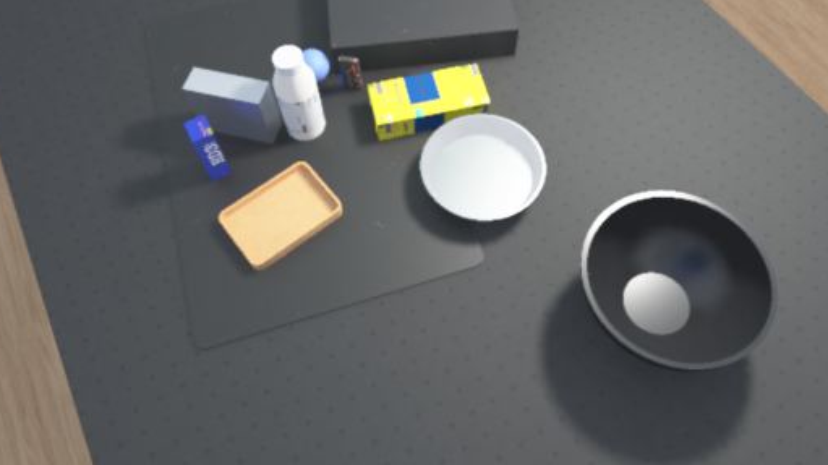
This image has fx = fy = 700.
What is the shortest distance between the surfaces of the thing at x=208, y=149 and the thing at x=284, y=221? 44 mm
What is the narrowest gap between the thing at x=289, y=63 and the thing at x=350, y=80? 45 mm
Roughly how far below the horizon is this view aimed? 63°
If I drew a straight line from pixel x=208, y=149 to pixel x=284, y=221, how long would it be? 109 mm
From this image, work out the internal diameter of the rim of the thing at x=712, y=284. 164 mm
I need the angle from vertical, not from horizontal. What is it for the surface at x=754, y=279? 20°
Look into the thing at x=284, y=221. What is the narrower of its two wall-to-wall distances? 73 mm
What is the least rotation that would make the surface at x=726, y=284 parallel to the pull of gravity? 41°
